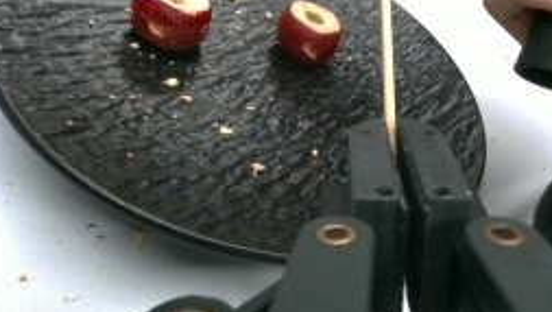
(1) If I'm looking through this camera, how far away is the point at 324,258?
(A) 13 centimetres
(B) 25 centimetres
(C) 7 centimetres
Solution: (C)
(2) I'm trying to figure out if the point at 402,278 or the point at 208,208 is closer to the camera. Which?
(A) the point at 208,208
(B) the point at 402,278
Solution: (B)
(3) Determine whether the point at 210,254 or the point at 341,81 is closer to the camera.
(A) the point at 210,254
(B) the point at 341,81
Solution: (A)
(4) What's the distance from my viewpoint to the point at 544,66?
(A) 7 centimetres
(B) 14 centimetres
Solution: (B)
